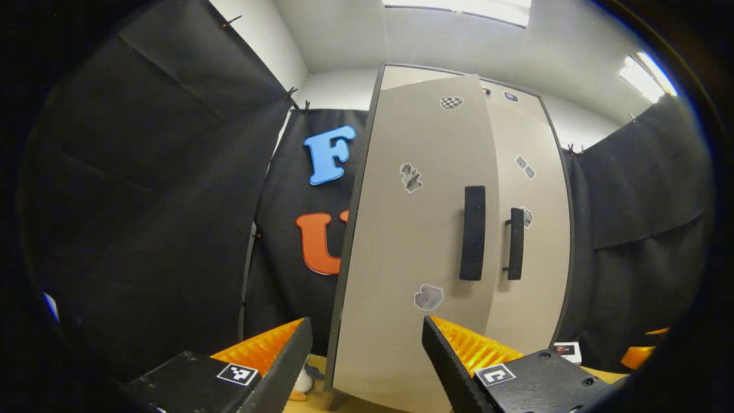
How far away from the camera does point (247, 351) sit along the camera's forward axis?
8.4 cm

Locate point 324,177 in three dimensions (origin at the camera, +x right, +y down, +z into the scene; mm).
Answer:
(-181, -141, 958)

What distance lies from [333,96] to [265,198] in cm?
128.4

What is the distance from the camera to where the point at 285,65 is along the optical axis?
4.847 ft

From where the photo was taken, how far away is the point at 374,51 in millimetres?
1610

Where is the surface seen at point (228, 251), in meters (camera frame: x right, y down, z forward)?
(-0.523, 0.186, 0.731)

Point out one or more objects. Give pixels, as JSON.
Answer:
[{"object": "handle", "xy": [473, 233]}]

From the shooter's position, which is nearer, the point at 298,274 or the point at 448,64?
the point at 298,274

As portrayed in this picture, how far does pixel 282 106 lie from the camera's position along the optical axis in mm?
996

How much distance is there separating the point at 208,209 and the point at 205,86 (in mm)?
507

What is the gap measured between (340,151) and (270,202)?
1.294 ft

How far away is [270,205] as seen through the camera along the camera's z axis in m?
0.913

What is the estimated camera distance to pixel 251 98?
786 millimetres

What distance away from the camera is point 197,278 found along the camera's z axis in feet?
1.960

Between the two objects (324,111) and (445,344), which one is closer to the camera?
(445,344)

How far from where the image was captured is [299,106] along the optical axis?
113.7 centimetres

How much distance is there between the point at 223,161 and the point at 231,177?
0.078 meters

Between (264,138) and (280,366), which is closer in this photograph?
(280,366)
